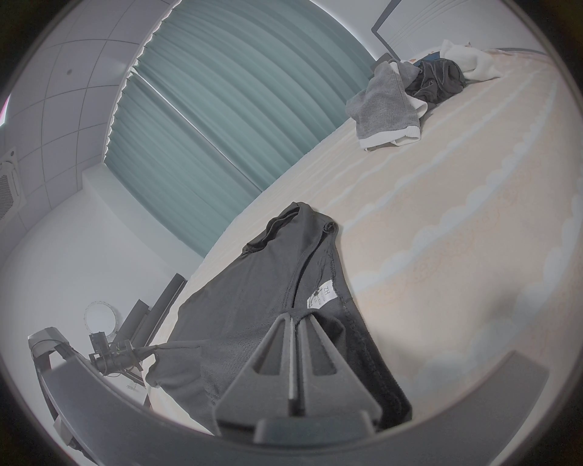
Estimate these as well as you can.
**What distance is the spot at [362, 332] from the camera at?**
approx. 8 cm

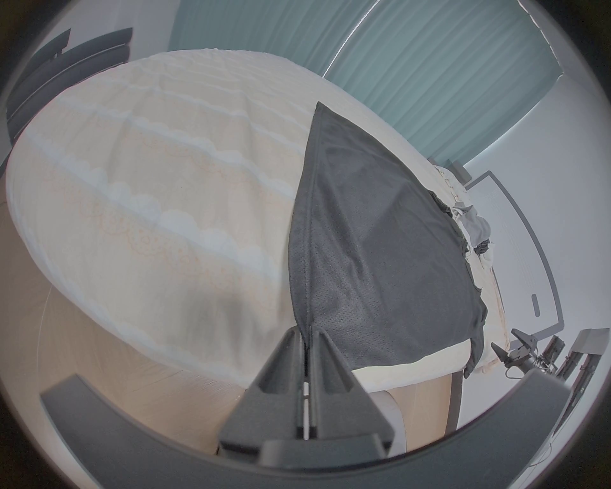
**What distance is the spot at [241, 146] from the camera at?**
approx. 14 cm

